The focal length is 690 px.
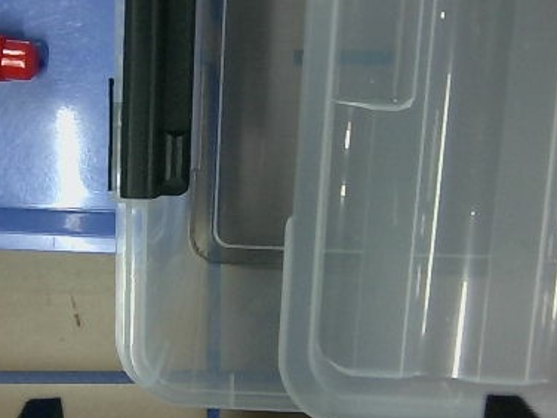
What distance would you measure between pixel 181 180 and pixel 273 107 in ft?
0.572

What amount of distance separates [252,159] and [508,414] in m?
0.357

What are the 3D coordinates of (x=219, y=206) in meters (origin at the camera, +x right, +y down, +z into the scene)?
(-0.042, -0.002, 0.491)

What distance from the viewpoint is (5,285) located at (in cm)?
49.6

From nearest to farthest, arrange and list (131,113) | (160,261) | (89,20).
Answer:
(131,113), (160,261), (89,20)

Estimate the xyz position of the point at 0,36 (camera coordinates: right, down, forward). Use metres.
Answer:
(-0.184, -0.114, 0.435)

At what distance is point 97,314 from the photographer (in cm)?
50.5

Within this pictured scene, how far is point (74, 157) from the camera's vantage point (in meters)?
0.479

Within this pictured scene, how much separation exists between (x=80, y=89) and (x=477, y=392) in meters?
0.315

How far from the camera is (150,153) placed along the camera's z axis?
308mm

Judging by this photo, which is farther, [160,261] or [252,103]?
[252,103]

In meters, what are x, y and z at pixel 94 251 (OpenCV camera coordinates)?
(-0.128, 0.029, 0.471)

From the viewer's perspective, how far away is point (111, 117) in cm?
31.6

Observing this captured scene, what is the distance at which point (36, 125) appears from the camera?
472 millimetres

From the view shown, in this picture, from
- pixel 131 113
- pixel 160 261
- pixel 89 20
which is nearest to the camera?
pixel 131 113

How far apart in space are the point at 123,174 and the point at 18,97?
0.666 ft

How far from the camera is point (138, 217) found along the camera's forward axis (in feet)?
1.039

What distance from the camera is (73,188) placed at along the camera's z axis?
483mm

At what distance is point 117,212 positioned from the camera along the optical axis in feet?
1.056

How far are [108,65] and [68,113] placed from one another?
44mm

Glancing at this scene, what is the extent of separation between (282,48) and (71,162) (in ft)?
0.557

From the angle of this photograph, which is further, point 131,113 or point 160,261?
point 160,261
